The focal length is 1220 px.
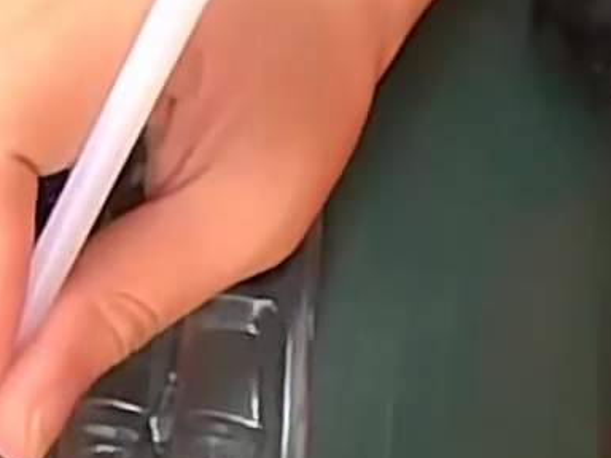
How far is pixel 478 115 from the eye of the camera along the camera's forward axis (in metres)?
0.344

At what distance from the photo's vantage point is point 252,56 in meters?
0.208

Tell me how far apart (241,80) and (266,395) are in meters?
0.089

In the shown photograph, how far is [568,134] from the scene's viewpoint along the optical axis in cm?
33.1

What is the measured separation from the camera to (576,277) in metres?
0.326

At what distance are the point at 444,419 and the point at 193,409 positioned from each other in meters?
0.079

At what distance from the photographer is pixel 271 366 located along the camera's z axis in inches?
10.65

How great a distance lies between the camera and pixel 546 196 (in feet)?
1.097

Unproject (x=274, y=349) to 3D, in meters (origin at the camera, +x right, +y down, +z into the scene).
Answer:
(-0.007, 0.026, 0.270)

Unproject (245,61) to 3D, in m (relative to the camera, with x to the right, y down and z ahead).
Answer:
(-0.010, -0.029, 0.207)

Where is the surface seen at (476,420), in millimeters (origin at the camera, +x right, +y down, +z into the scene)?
(42, 48, 318)

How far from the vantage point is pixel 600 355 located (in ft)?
1.039

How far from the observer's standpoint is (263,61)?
20.9 cm

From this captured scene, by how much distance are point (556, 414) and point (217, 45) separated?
0.155 metres

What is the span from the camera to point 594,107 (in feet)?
1.066

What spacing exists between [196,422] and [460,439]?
0.262ft
